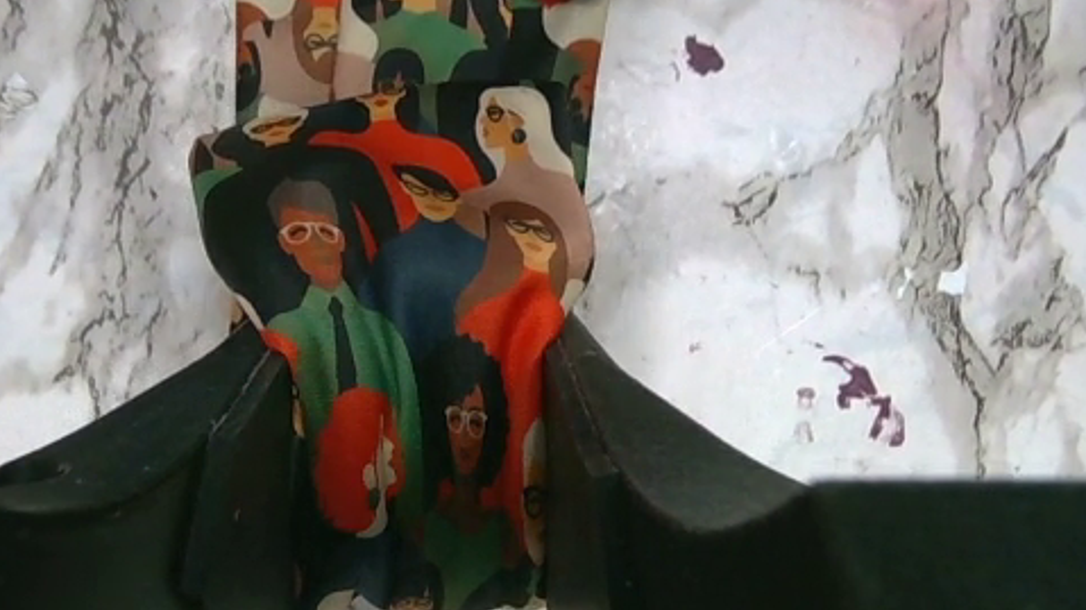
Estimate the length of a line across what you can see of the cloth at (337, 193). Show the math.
True size ~ 5.6 cm
Edge pixels: (194, 186), (584, 205)
Apparent size = sqrt((584 - 194)**2 + (205 - 186)**2) = 390 px
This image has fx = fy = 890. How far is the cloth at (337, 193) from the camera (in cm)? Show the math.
Distance = focal length * true size / apparent size = 890 * 5.6 / 390 = 12.8 cm
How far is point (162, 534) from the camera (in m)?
0.06
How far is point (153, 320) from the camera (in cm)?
16.9
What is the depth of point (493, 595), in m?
0.12
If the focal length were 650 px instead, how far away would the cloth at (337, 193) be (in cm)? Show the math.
Distance = focal length * true size / apparent size = 650 * 5.6 / 390 = 9.3 cm
